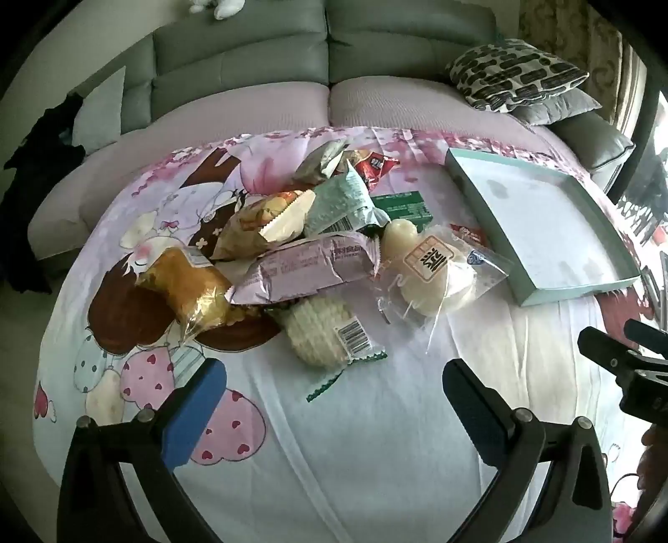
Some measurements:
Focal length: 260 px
> Estimate depth: the pink wrapped pack at (x=309, y=267).
(1) 0.164 m
(2) 0.080 m
(1) 0.164 m
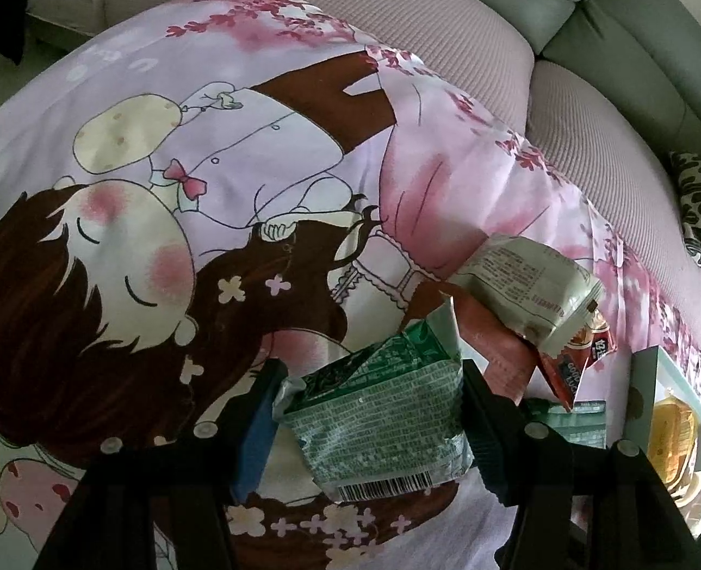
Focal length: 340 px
> Estimate depth: the point at (x=489, y=463).
(1) 0.328 m
(2) 0.072 m
(3) 0.119 m
(4) 0.198 m
(2) 0.072 m
